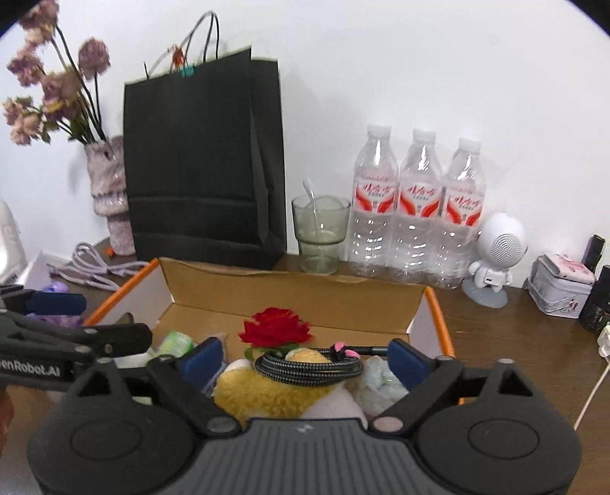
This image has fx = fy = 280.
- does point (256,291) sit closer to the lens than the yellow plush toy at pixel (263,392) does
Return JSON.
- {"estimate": false}
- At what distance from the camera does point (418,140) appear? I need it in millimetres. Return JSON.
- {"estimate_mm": 325}
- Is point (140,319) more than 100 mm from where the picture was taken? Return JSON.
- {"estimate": true}
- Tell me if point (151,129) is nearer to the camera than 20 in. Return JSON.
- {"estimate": true}
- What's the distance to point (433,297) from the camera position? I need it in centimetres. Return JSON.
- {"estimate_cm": 25.8}
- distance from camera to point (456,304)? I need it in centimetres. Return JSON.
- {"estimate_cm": 36.5}
